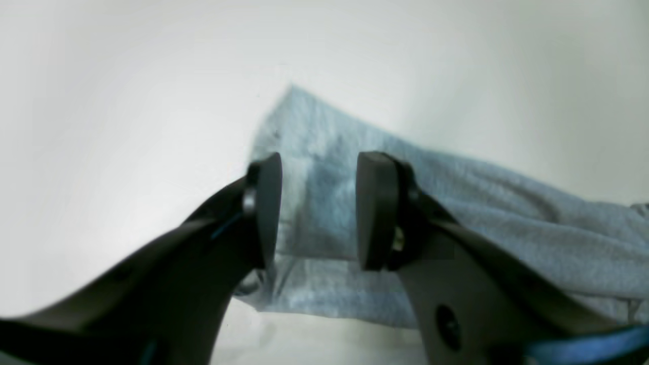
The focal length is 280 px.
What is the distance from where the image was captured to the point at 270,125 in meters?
0.22

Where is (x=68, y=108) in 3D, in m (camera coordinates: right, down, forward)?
(-0.198, -0.058, 0.205)

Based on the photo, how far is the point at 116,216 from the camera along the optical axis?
0.671 ft

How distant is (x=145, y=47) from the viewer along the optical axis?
0.712 feet

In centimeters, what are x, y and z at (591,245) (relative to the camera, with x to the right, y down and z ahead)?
(22.9, 5.3, 23.8)

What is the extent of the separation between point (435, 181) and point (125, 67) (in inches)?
10.50

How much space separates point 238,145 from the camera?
22.4cm

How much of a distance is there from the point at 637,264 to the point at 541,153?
126 millimetres

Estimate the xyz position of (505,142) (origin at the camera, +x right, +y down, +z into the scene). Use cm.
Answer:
(16.7, -4.1, 26.1)

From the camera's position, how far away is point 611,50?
0.980 feet

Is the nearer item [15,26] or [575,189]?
[15,26]

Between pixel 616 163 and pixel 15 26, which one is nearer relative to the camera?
pixel 15 26

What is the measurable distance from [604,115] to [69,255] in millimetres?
503

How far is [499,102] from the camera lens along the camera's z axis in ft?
0.86

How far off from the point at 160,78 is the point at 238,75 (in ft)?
0.20

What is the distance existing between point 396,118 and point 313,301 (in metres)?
0.17

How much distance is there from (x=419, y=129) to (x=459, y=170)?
0.05 metres

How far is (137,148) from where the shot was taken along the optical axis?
21.2 centimetres

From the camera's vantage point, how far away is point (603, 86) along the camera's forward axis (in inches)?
11.45

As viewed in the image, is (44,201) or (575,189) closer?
(44,201)

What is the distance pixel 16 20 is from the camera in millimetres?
197
